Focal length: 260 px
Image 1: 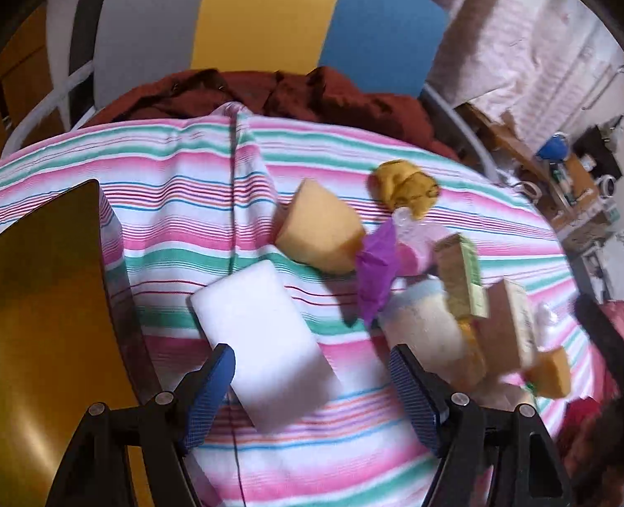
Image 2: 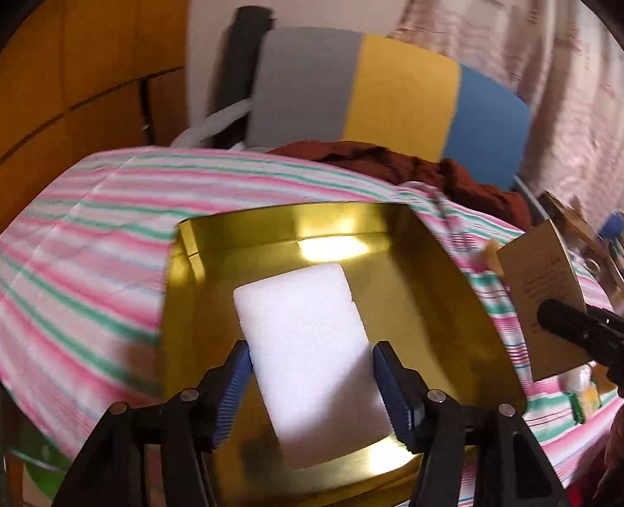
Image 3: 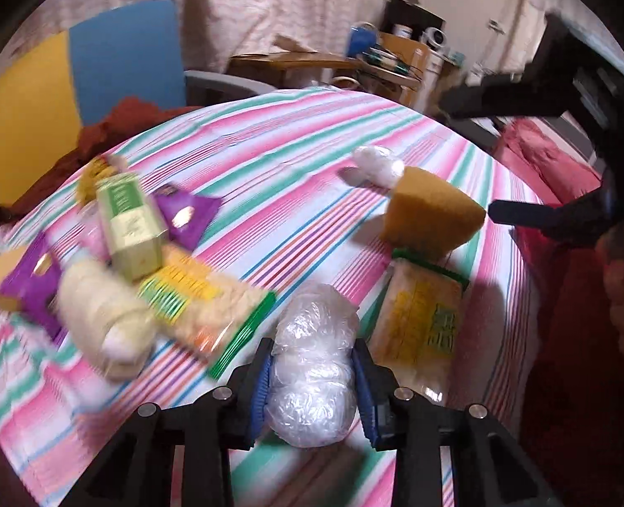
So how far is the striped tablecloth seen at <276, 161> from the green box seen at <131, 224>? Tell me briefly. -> roughly 17.6 centimetres
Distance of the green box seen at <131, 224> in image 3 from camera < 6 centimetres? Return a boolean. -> False
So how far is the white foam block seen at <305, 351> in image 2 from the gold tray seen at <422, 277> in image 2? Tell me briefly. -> Best guess: 22.6 centimetres.
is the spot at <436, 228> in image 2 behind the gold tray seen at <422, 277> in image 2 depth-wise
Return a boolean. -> True
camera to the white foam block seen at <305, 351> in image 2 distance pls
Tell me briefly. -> 10.7 centimetres, roughly.
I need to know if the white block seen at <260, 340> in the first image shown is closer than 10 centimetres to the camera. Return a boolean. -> False
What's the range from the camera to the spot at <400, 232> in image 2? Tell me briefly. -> Looks like 31.7 centimetres.
